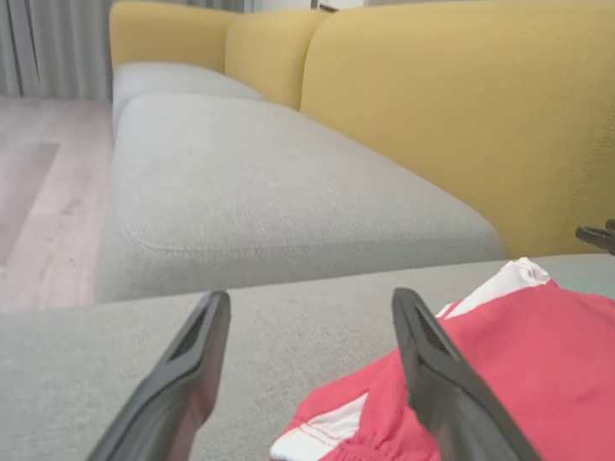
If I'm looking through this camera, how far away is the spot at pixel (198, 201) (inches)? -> The camera sees the spot at pixel (198, 201) at a depth of 20.4 in.
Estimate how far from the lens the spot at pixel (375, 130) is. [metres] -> Relative to the camera, the spot at pixel (375, 130) sits at a depth of 1.071 m.
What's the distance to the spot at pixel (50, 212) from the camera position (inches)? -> The z-distance from the camera to the spot at pixel (50, 212) is 49.9 in.
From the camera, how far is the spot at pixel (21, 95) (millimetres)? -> In camera coordinates, the spot at pixel (21, 95) has a depth of 2916 mm.
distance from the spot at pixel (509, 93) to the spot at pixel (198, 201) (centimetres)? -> Measured in 3D, the distance from the spot at pixel (509, 93) to the spot at pixel (198, 201) is 53.8 cm.
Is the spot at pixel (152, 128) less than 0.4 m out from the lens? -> nope
